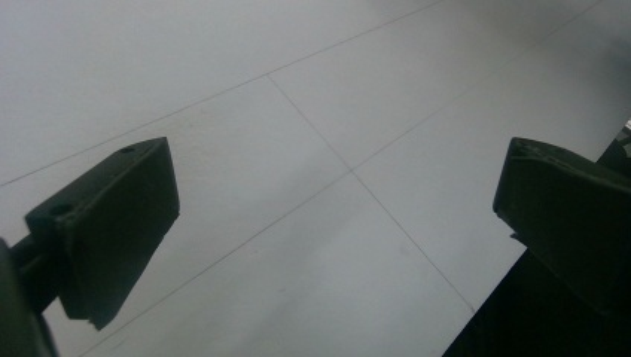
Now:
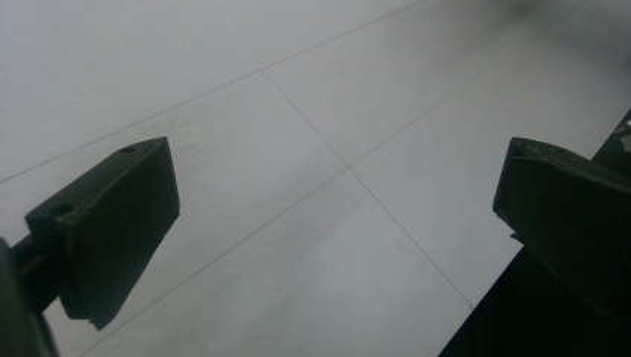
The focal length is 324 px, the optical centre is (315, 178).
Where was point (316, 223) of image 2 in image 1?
[318, 225]
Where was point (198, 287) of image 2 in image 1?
[202, 287]
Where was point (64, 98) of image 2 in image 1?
[73, 101]
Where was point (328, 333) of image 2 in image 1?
[330, 335]
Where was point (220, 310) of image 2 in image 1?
[224, 309]
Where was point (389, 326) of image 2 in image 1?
[390, 328]
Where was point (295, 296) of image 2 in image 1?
[297, 297]
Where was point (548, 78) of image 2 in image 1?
[549, 84]
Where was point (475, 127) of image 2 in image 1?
[477, 132]
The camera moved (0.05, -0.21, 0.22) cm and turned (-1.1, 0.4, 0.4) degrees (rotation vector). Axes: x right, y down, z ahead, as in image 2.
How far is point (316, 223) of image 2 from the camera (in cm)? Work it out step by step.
Match in image 1: (318, 225)
Lens distortion: small
Corrected for the turn = (318, 225) rotated by (1.1, -0.4, -0.4) degrees = (316, 219)
Disparity in y = 219 - 223 = -4 px, too small to triangulate
Estimated depth: about 18.3 cm
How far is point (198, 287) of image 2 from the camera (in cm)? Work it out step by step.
Match in image 1: (202, 287)
Lens distortion: small
Corrected for the turn = (202, 287) rotated by (1.1, -0.4, -0.4) degrees = (201, 281)
Disparity in y = 281 - 287 = -6 px, too small to triangulate
Estimated depth: about 15.5 cm
